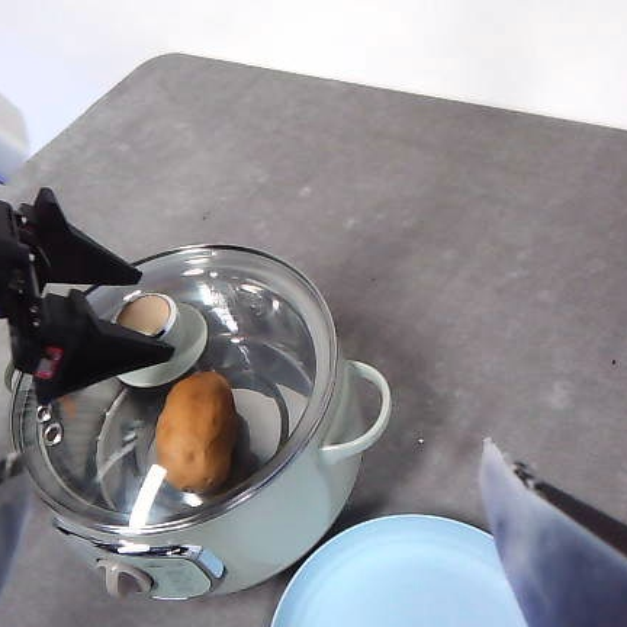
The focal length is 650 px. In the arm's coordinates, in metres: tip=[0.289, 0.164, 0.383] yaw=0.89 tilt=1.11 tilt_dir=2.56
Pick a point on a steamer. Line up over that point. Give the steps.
Steamer: pixel (279, 508)
Going straight down, the gripper lands: below the picture
Offset right in the picture ≈ -0.037 m
Offset up in the picture ≈ 0.131 m
Picture right, in the arm's axes = (cos(yaw), sin(yaw)) = (cos(0.89), sin(0.89)) = (0.629, 0.777)
Picture up, in the arm's axes = (-sin(yaw), cos(yaw)) = (-0.777, 0.629)
Move = offset right × picture right + offset up × picture up = -0.037 × (0.629, 0.777) + 0.131 × (-0.777, 0.629) = (-0.125, 0.054) m
New position = tip + move = (0.289, 0.164) + (-0.125, 0.054) = (0.164, 0.218) m
Distance to move = √((-0.125)² + 0.054²) = 0.136 m
Lined up to begin with (within 0.02 m)? 0.136 ≥ 0.02, so no
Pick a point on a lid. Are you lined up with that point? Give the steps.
Lid: pixel (264, 325)
Going straight down, the gripper lands: below the picture
Offset right in the picture ≈ -0.047 m
Offset up in the picture ≈ 0.294 m
Picture right, in the arm's axes = (cos(yaw), sin(yaw)) = (cos(0.89), sin(0.89)) = (0.629, 0.777)
Picture up, in the arm's axes = (-sin(yaw), cos(yaw)) = (-0.777, 0.629)
Move = offset right × picture right + offset up × picture up = -0.047 × (0.629, 0.777) + 0.294 × (-0.777, 0.629) = (-0.258, 0.148) m
New position = tip + move = (0.289, 0.164) + (-0.258, 0.148) = (0.031, 0.312) m
Distance to move = √((-0.258)² + 0.148²) = 0.297 m
Lined up (within 0.02 m)? 0.297 ≥ 0.02, so no
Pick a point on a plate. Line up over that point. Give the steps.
Plate: pixel (408, 611)
Going straight down, the gripper lands: below the picture
Offset right in the picture ≈ 0.038 m
Offset up in the picture ≈ 0.096 m
Picture right, in the arm's axes = (cos(yaw), sin(yaw)) = (cos(0.89), sin(0.89)) = (0.629, 0.777)
Picture up, in the arm's axes = (-sin(yaw), cos(yaw)) = (-0.777, 0.629)
Move = offset right × picture right + offset up × picture up = 0.038 × (0.629, 0.777) + 0.096 × (-0.777, 0.629) = (-0.051, 0.090) m
New position = tip + move = (0.289, 0.164) + (-0.051, 0.090) = (0.238, 0.254) m
Distance to move = √((-0.051)² + 0.090²) = 0.103 m
Lined up to begin with (within 0.02 m)? 0.103 ≥ 0.02, so no
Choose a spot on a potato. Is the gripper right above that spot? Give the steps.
Potato: pixel (198, 427)
Going straight down, the gripper lands: below the picture
Offset right in the picture ≈ -0.094 m
Offset up in the picture ≈ 0.197 m
Picture right, in the arm's axes = (cos(yaw), sin(yaw)) = (cos(0.89), sin(0.89)) = (0.629, 0.777)
Picture up, in the arm's axes = (-sin(yaw), cos(yaw)) = (-0.777, 0.629)
Move = offset right × picture right + offset up × picture up = -0.094 × (0.629, 0.777) + 0.197 × (-0.777, 0.629) = (-0.212, 0.051) m
New position = tip + move = (0.289, 0.164) + (-0.212, 0.051) = (0.077, 0.215) m
Distance to move = √((-0.212)² + 0.051²) = 0.218 m
Lined up (within 0.02 m)? 0.218 ≥ 0.02, so no
